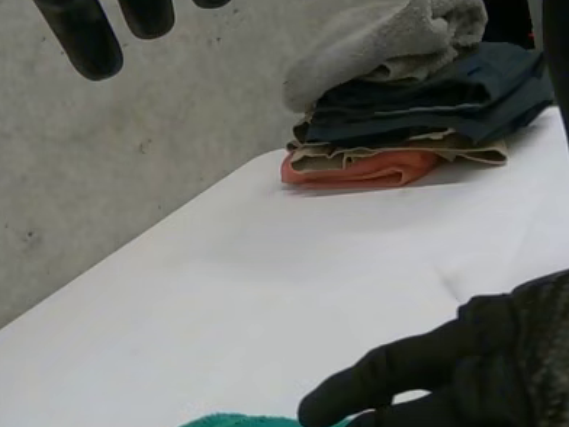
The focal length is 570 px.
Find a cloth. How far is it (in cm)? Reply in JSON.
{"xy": [398, 167], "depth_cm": 63.9}
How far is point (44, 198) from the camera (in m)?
0.700
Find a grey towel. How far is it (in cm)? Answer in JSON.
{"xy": [385, 41], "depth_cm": 57.7}
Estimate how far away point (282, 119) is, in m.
1.084
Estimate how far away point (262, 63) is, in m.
1.045
